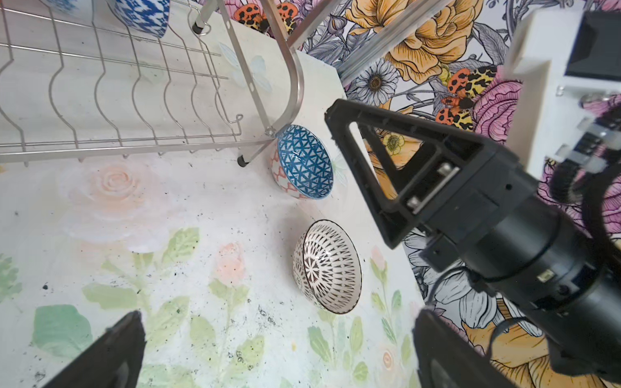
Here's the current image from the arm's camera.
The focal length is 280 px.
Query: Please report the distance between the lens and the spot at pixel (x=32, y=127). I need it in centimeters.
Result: The spot at pixel (x=32, y=127) lies at roughly 22.7 centimeters from the camera.
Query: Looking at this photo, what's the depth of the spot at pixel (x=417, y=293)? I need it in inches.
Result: In camera coordinates, the spot at pixel (x=417, y=293) has a depth of 25.1 inches.
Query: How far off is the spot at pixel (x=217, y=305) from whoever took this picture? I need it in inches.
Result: From the viewpoint of this photo, the spot at pixel (x=217, y=305) is 12.0 inches away.
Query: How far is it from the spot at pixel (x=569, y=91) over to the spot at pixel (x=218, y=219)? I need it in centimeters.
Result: As the crow flies, the spot at pixel (x=569, y=91) to the spot at pixel (x=218, y=219) is 32.3 centimeters.
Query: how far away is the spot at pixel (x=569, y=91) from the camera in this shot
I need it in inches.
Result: The z-distance from the camera to the spot at pixel (x=569, y=91) is 6.2 inches.
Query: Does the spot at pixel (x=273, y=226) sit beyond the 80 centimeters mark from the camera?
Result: nope
